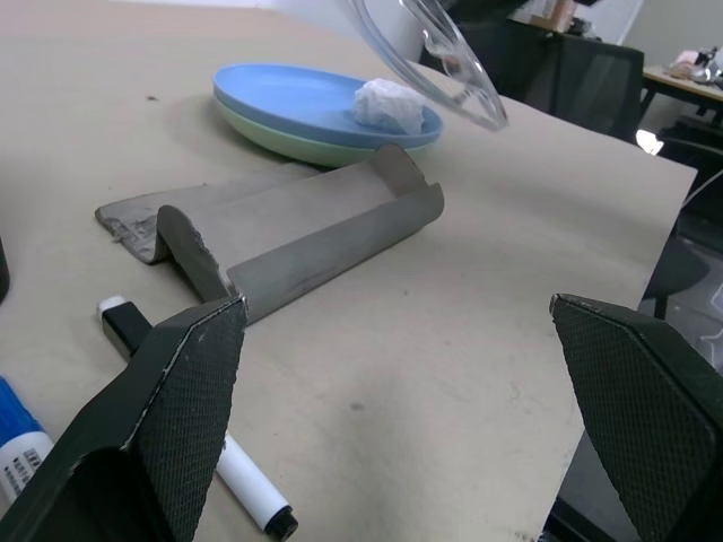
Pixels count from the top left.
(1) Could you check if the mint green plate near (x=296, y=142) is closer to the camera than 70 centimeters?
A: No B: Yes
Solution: B
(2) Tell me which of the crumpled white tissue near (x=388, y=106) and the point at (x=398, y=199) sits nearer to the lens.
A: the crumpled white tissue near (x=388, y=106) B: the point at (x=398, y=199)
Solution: B
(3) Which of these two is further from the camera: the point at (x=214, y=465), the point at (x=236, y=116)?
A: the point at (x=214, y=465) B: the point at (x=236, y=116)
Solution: B
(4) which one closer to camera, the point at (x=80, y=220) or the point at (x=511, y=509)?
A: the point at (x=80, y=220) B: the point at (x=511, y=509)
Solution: B
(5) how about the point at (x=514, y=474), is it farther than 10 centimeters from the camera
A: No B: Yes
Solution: B
